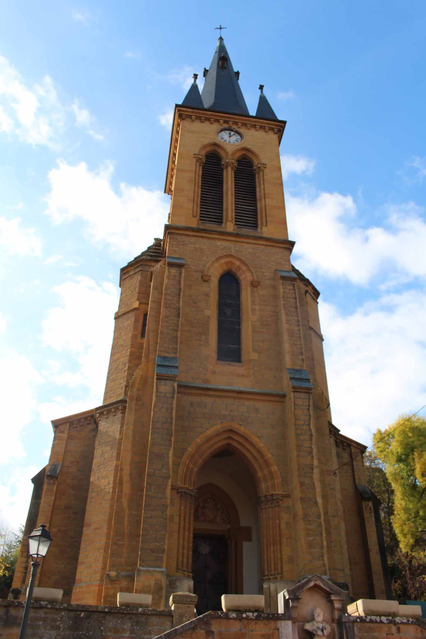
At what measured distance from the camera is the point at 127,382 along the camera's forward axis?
17781mm

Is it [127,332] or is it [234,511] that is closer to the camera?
[234,511]

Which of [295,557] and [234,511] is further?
[234,511]

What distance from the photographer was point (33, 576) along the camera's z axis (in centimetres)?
840

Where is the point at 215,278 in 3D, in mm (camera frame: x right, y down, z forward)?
(65, -1307, 17369)

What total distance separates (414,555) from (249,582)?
1207 centimetres

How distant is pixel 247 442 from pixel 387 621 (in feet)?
21.9

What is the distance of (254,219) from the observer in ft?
64.8

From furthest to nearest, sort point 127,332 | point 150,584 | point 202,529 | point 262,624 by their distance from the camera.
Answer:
1. point 127,332
2. point 202,529
3. point 150,584
4. point 262,624

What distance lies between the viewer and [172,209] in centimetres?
1914

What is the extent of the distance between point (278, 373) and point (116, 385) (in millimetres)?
5725

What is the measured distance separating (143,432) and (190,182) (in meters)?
9.99

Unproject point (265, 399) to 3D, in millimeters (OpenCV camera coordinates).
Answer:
(1453, 2223, 15141)

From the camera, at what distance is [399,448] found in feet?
87.4

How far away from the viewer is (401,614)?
8328mm

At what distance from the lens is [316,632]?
7.94 metres

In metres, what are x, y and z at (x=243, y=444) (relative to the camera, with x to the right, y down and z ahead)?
(0.81, 3.31, 14.40)

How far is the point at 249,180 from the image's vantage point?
21019 mm

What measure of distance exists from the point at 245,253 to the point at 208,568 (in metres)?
9.73

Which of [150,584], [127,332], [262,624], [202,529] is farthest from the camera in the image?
[127,332]

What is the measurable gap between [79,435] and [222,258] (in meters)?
7.43

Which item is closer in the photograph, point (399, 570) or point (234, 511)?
point (234, 511)

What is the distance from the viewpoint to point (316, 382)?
1768cm
